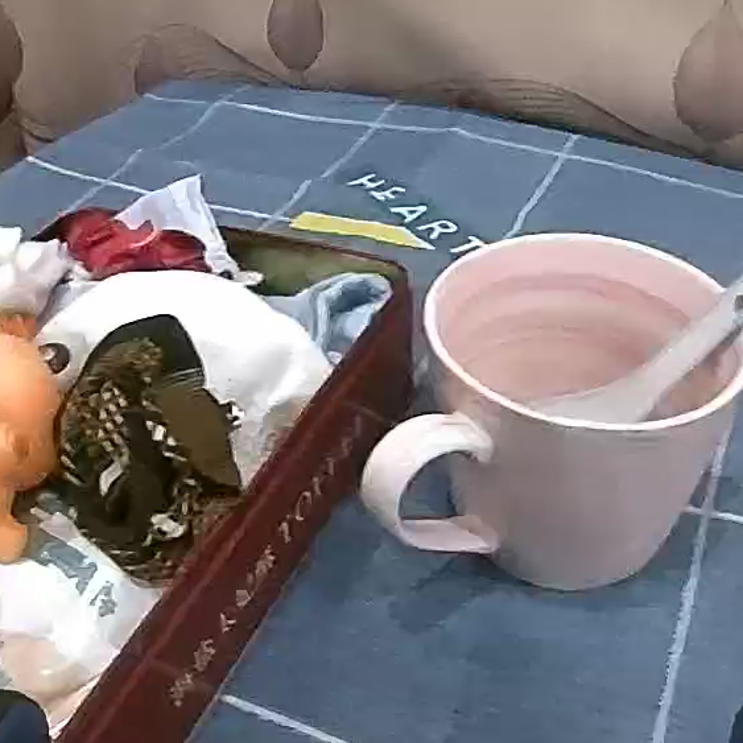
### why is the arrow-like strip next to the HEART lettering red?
it's yellow, not red

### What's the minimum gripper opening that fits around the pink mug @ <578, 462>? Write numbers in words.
Eighty-five millimetres

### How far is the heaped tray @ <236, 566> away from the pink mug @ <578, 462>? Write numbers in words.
Ninety-five millimetres

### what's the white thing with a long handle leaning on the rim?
a spoon

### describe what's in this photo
A mug with a spoon in it sits beside a dark red tin full of mixed items on a blue cloth with white grid lines.

